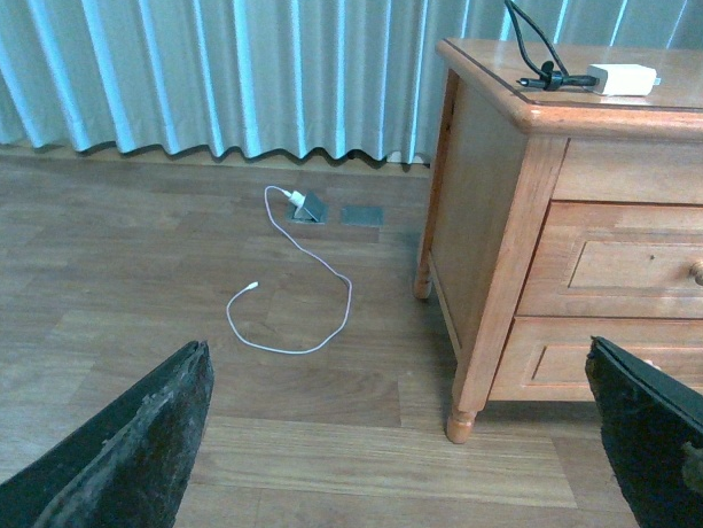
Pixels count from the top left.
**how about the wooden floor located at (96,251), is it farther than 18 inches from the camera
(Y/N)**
Y

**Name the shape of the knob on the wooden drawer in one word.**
Round

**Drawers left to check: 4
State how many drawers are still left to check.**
4 drawers

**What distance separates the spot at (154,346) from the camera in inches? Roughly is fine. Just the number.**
34

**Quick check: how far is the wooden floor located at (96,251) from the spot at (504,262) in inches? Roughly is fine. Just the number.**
40

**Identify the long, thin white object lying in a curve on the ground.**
It is a white cable.

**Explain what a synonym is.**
A synonym is a word that means the same or nearly the same as another word.

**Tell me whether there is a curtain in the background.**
Yes, there is.

